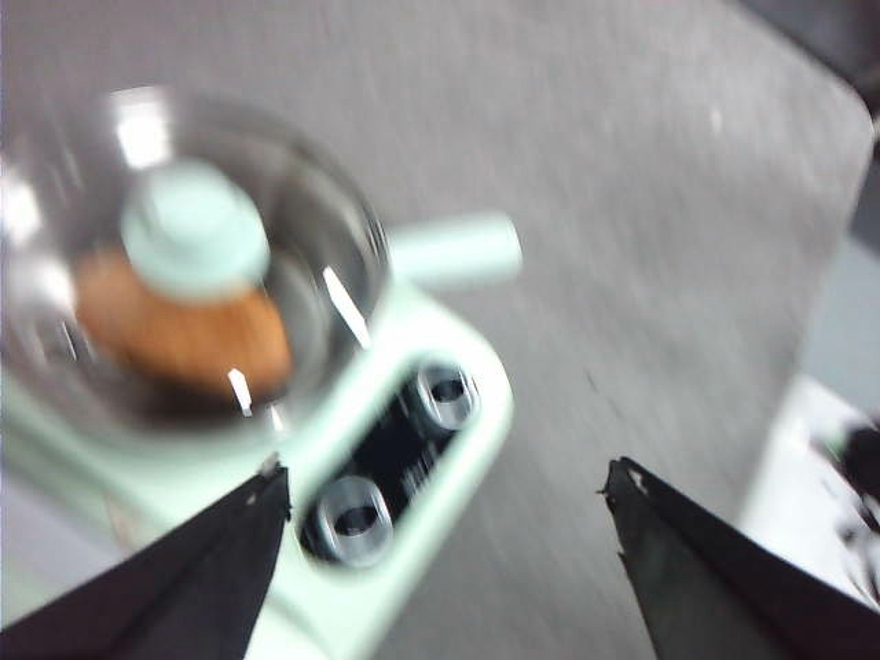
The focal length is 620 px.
1. In the left-right direction, how far is the orange-brown potato at x=180, y=337 from the fingers? (in inches) Answer in a sentence.
The lateral move that lines the hand up with the orange-brown potato at x=180, y=337 is 4.2 inches to the left.
2. Guess how far the orange-brown potato at x=180, y=337 is from the lens. (in inches) Answer in a sentence.
The distance from the camera to the orange-brown potato at x=180, y=337 comes out to 9.7 inches.
